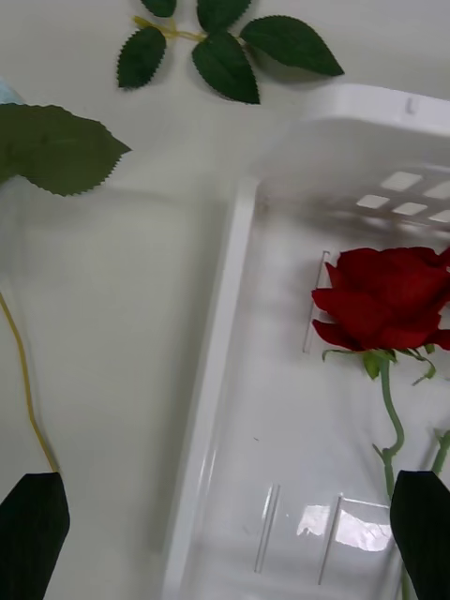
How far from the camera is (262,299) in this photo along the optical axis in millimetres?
264

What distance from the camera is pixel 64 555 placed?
29.4cm

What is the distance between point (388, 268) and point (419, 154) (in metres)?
0.060

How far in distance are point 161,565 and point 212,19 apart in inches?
16.30

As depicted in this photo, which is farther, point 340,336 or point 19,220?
point 19,220

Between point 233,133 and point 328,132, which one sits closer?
point 328,132

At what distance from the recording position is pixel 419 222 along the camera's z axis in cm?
25.0

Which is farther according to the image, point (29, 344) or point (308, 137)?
point (29, 344)

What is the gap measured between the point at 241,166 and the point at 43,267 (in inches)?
6.52

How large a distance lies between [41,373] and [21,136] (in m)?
0.169

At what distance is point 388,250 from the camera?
0.211m

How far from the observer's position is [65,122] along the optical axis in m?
0.206

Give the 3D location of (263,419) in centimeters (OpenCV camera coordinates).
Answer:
(3.2, 8.7, 27.0)

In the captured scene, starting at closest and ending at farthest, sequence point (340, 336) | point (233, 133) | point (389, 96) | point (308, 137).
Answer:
point (389, 96) → point (308, 137) → point (340, 336) → point (233, 133)

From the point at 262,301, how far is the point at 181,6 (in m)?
0.216

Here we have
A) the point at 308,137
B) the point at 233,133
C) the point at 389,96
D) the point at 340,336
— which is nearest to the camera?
the point at 389,96

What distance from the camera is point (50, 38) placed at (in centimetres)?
26.3

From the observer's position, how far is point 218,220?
0.271 metres

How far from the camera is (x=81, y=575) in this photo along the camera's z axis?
0.968 feet

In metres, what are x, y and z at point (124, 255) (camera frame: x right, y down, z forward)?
(-0.071, -0.034, 0.275)

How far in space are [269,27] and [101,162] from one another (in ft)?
0.492

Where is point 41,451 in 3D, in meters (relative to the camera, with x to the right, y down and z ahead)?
(-0.141, 0.118, 0.288)

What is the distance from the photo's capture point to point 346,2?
257 millimetres
